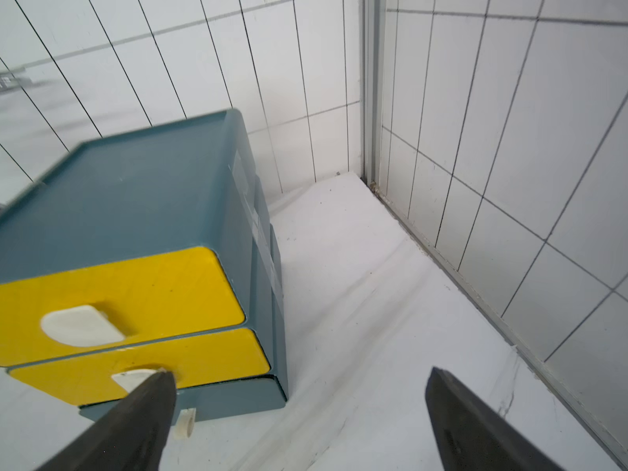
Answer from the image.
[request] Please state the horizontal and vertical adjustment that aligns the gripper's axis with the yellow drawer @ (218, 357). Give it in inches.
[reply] 2.5 to the left, 3.3 down
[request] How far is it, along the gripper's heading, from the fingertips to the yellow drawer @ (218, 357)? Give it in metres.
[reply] 0.081
